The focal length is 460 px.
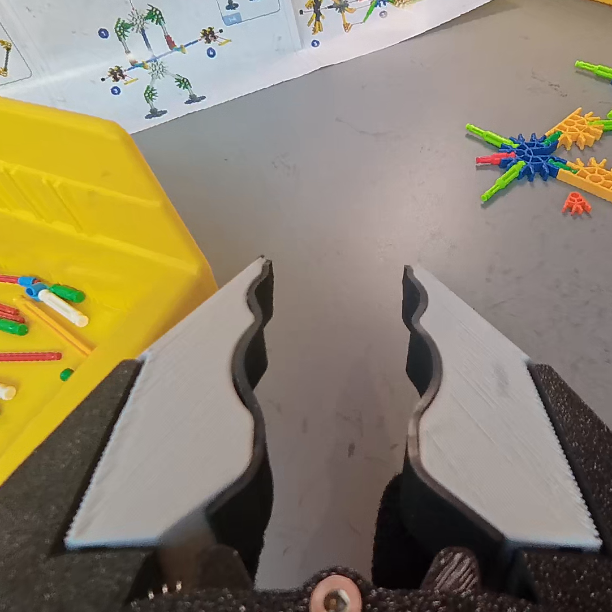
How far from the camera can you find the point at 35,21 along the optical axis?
32.1 cm

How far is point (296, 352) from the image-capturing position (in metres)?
0.206

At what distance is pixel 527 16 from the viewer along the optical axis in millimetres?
365

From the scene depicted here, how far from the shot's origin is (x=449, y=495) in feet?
0.217

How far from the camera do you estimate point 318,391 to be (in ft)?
0.632

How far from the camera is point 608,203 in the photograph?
9.01 inches

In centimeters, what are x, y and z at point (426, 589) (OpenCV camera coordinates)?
(1.7, 3.8, 5.9)

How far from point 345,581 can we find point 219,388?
0.141 feet

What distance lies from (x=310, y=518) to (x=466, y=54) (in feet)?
1.132

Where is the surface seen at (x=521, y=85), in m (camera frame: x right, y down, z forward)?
(0.152, -0.152, 0.307)

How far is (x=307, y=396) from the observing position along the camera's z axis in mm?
192

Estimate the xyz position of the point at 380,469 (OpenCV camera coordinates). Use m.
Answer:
(0.030, 0.062, 0.168)

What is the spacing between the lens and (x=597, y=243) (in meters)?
0.215

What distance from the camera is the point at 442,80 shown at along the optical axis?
0.326m

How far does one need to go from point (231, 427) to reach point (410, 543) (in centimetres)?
10.5
